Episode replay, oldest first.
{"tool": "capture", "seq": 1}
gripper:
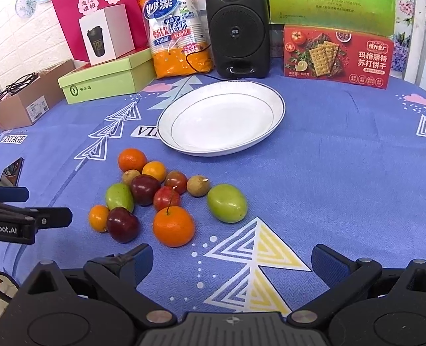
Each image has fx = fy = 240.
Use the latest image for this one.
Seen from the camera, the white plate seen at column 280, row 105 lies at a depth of 357 millimeters.
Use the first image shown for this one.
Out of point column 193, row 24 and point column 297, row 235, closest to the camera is point column 297, row 235.
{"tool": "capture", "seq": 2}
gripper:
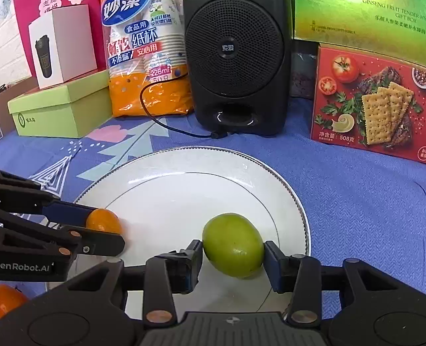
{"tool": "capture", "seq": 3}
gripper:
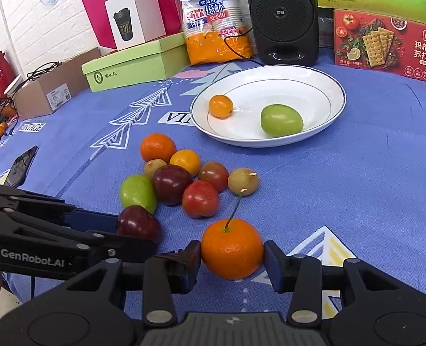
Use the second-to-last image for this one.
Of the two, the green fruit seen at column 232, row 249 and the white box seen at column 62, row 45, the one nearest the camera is the green fruit.
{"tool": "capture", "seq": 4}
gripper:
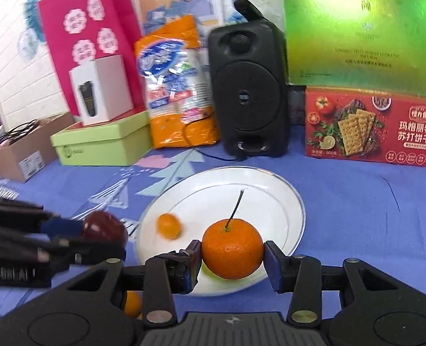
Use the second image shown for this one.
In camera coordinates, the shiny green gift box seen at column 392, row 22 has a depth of 187 millimeters.
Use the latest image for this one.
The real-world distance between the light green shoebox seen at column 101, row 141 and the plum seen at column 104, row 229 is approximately 372 millimeters.
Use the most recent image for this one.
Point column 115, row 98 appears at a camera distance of 519 millimeters.
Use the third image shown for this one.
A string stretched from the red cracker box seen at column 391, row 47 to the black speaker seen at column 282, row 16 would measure 202 millimeters.
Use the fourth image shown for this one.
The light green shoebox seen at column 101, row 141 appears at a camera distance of 484 millimeters.
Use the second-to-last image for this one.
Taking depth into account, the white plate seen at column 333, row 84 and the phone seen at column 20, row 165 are 564 millimeters apart.
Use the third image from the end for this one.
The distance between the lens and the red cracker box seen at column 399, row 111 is 201 millimeters.
